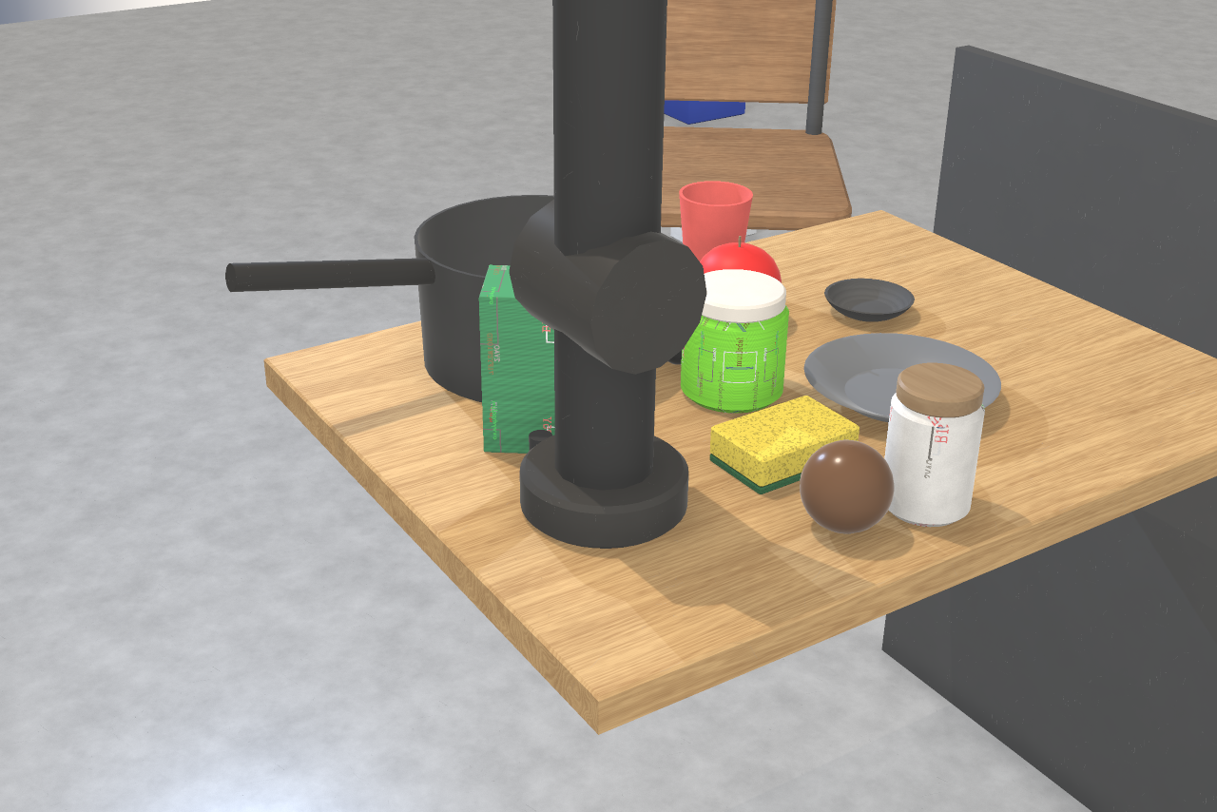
Q: The bowl at column 869, row 299 or the jar at column 738, row 343, which one's closer?
A: the jar
Q: Estimate the distance between the camera and the plate at column 878, row 365.
A: roughly 128.8 centimetres
Q: The plate at column 878, row 365 and the jar at column 738, row 343: distance?
A: roughly 16.9 centimetres
Q: Compute the depth of pixel column 697, row 575 in camera coordinates.
A: roughly 100.9 centimetres
Q: checking depth order, pixel column 567, row 493 or pixel column 722, row 399 nearer the camera?
A: pixel column 567, row 493
Q: Would pixel column 95, row 512 be farther from the viewpoint than pixel column 573, row 395? True or false?
A: true
Q: From this vantage point, how far off is pixel column 668, row 490?
A: roughly 104.1 centimetres
Q: What's the z-distance of pixel column 937, row 410 from the camera?
A: roughly 102.0 centimetres
